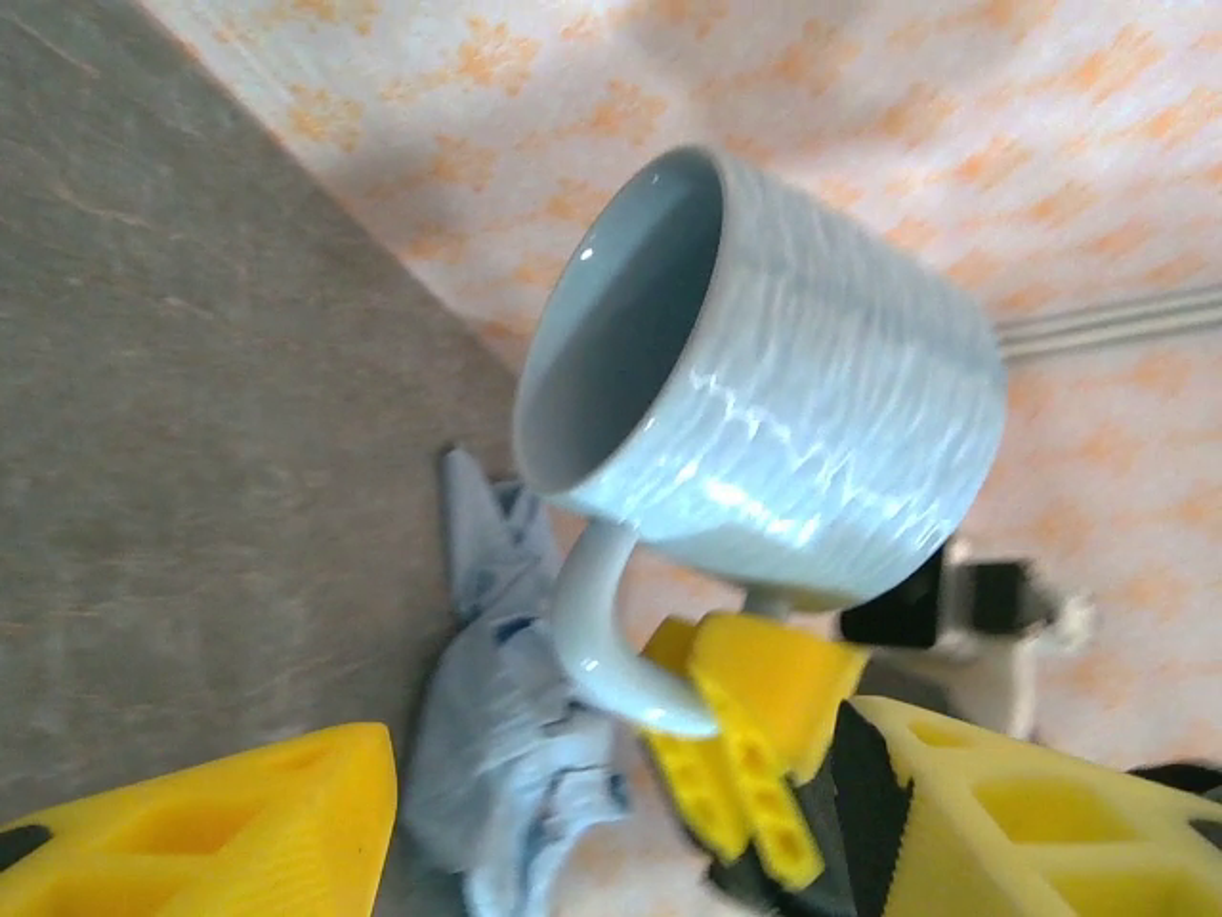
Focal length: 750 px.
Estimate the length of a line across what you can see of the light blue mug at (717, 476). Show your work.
Actual span ~ 12.6 cm
Edge pixels: (594, 701), (856, 224)
Span in the image = sqrt((856 - 594)**2 + (701 - 224)**2) = 544 px
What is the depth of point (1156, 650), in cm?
66.9
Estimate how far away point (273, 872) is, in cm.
6.5
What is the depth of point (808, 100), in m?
0.50
